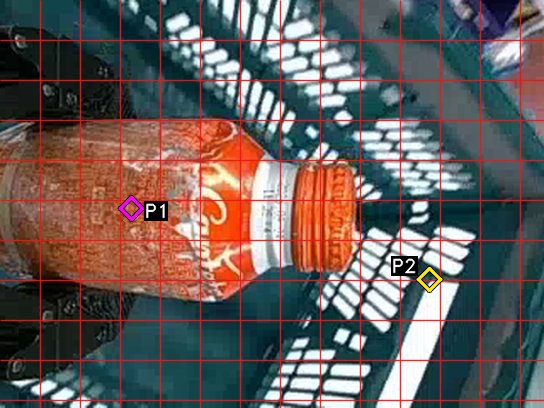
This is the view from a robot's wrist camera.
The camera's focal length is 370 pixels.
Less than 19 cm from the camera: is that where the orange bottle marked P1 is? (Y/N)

Y

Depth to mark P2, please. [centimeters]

29

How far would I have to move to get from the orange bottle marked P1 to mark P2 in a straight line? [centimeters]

24

